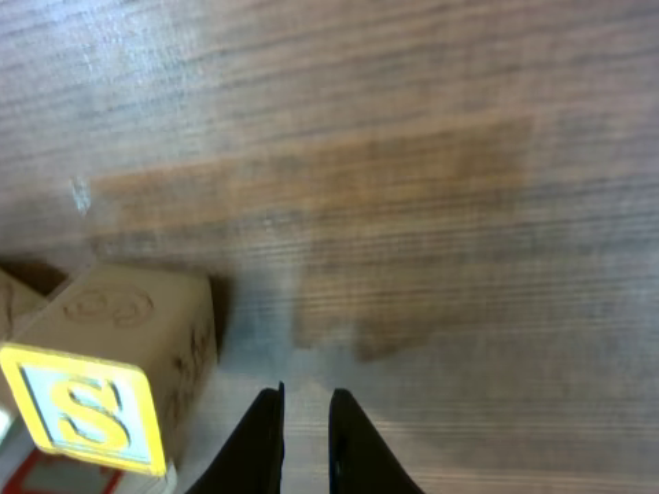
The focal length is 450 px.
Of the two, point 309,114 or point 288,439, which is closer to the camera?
point 309,114

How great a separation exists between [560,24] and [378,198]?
1.52 inches

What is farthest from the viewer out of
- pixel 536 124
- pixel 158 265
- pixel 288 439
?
pixel 288 439

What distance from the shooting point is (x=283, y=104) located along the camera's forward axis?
0.255 feet

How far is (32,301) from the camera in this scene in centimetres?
10.4

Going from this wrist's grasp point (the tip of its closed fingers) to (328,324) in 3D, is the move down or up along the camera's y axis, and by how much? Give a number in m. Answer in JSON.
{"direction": "up", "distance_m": 0.017}

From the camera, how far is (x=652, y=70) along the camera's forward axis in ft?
0.23

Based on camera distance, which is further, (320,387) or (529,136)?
(320,387)

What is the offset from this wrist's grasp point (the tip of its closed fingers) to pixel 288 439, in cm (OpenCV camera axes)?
(-0.6, 1.9, 2.8)

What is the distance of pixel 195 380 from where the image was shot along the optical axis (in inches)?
3.75

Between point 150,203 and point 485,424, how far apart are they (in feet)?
0.31

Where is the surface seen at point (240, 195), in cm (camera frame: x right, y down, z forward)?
(-1.8, -1.0, 8.7)

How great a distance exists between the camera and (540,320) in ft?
0.30

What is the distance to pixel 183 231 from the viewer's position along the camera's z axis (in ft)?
0.31

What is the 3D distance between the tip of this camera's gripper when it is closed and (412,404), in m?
0.03

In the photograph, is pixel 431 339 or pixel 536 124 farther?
pixel 431 339

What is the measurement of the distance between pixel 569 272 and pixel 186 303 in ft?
0.25

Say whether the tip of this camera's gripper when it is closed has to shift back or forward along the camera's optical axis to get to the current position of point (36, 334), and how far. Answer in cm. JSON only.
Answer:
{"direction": "back", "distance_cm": 1.9}

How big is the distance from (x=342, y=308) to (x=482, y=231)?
0.03 meters

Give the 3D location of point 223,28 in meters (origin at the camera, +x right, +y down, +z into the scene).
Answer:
(-0.018, -0.036, 0.073)

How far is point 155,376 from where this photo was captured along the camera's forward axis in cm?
7.6

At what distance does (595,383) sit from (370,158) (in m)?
0.07

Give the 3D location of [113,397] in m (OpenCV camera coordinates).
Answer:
(-0.038, 0.026, 0.075)

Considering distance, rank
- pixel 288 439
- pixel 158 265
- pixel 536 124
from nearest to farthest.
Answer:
pixel 536 124
pixel 158 265
pixel 288 439

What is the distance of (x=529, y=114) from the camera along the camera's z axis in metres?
0.07

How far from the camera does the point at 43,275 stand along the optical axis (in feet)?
0.34
